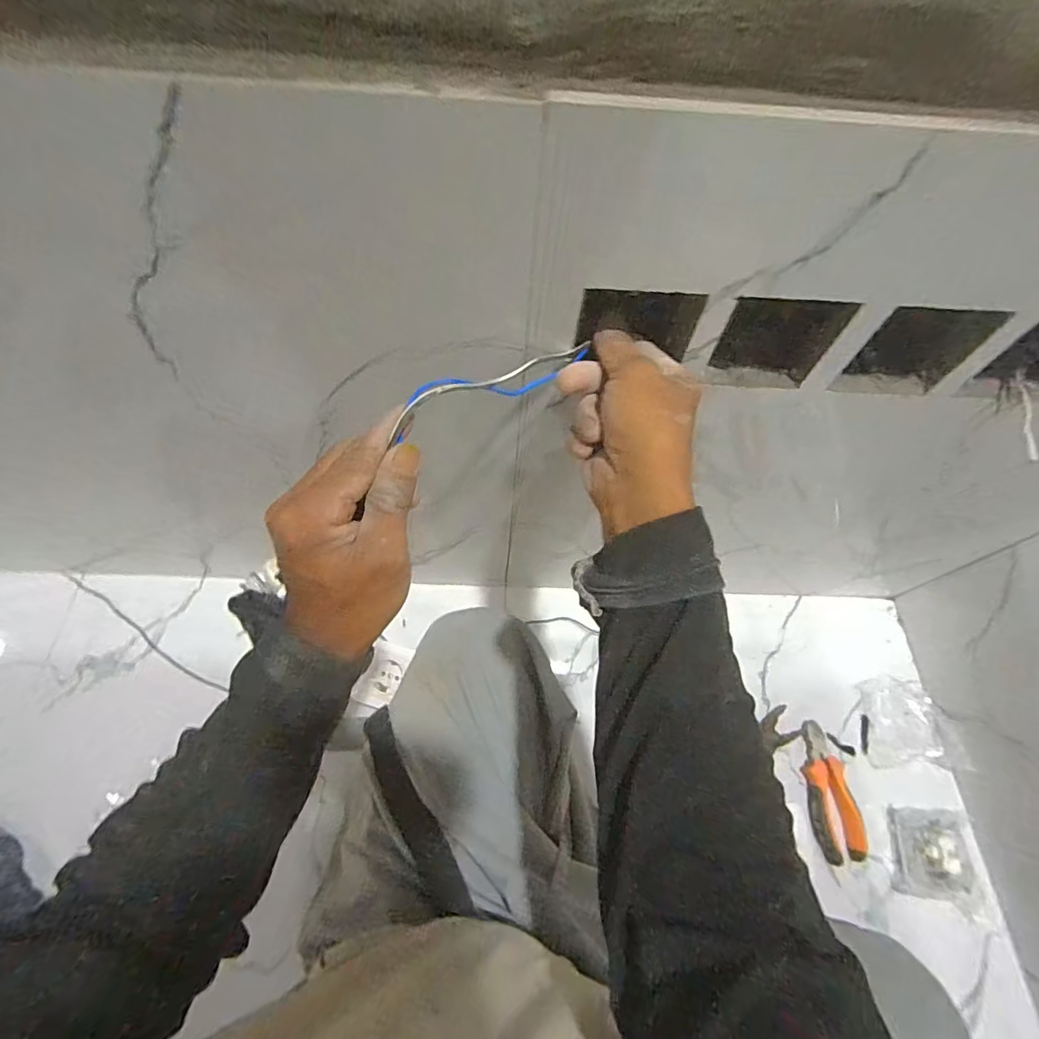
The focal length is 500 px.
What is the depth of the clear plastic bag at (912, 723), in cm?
66.3
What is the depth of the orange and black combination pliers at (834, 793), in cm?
62.5
